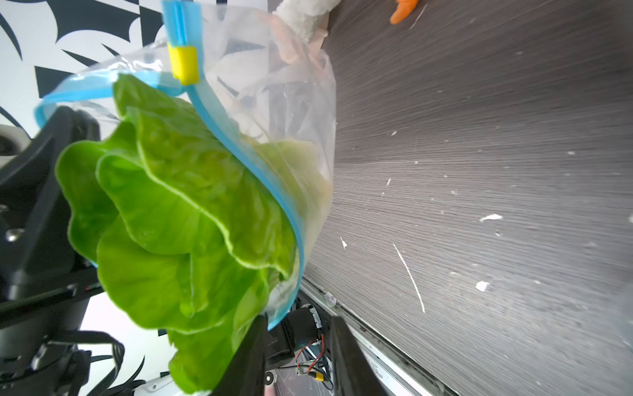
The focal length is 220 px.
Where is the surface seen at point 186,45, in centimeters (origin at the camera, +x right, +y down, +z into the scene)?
(-4.1, -5.0, 7.7)

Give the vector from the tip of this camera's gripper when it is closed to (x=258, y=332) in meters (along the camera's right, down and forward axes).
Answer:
(-0.018, -0.005, -0.013)

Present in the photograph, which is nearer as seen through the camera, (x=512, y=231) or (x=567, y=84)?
(x=567, y=84)

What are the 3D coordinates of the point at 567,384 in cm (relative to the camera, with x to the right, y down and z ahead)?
(19.4, 12.6, 16.3)

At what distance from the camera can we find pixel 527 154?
0.18 m

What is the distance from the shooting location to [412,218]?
0.865 feet

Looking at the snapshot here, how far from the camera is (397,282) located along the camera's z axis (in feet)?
0.94

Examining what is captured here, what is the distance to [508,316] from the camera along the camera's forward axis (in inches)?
7.50

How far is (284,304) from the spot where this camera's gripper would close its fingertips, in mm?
21

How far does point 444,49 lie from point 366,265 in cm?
26.3

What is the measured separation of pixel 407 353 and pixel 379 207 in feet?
0.57

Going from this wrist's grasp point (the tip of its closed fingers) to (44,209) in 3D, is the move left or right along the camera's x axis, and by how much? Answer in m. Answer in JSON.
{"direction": "left", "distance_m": 0.130}

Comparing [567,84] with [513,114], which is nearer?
[567,84]

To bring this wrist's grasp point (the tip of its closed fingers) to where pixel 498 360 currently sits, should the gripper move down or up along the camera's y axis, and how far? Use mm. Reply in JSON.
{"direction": "down", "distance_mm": 84}

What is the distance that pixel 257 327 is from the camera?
84 mm

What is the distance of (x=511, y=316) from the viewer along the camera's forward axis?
0.620 feet

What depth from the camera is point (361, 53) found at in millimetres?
316

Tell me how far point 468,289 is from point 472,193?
3.45 inches

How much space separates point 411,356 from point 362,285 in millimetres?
99

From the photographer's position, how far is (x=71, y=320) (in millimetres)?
133

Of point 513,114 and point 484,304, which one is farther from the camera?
point 484,304

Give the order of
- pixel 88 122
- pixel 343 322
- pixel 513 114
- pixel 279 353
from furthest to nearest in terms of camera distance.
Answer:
pixel 279 353 > pixel 513 114 > pixel 88 122 > pixel 343 322

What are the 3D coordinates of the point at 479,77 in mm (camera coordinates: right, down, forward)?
(158, -102, 199)

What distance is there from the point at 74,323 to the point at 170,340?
0.315 ft

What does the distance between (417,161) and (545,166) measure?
4.07 inches

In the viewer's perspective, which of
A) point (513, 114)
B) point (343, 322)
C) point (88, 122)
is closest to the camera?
point (343, 322)

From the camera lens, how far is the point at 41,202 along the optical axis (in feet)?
0.36
